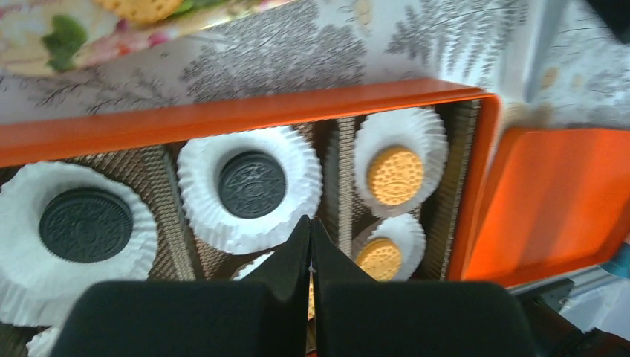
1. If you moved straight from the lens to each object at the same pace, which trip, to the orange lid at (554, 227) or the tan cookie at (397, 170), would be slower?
The orange lid.
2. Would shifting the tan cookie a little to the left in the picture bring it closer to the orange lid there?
No.
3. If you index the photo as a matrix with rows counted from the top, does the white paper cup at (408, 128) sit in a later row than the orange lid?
No.
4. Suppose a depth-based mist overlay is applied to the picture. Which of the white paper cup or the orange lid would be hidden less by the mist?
The white paper cup.
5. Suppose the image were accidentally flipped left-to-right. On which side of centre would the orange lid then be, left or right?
Left.
